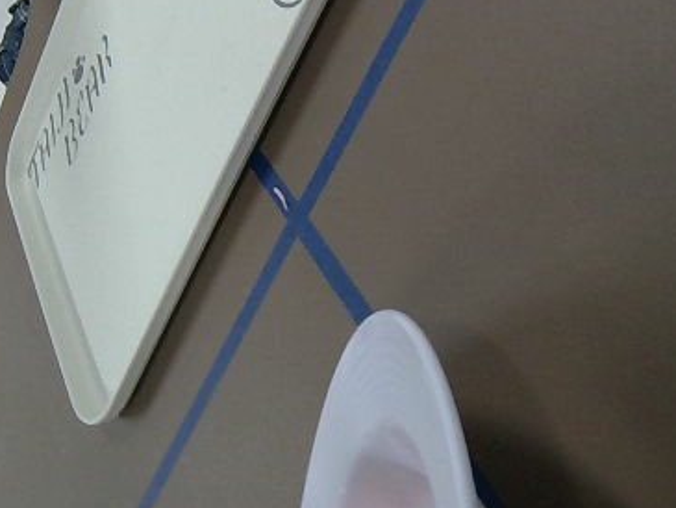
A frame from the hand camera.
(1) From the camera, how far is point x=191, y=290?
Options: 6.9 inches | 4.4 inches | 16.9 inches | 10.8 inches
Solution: 16.9 inches
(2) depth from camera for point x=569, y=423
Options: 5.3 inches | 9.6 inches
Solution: 9.6 inches
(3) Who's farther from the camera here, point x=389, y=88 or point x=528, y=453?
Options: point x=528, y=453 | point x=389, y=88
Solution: point x=389, y=88
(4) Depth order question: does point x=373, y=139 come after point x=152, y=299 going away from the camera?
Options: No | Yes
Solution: No
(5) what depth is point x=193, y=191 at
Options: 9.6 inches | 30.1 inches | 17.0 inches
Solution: 17.0 inches
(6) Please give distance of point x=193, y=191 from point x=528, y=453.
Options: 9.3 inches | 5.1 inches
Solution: 9.3 inches
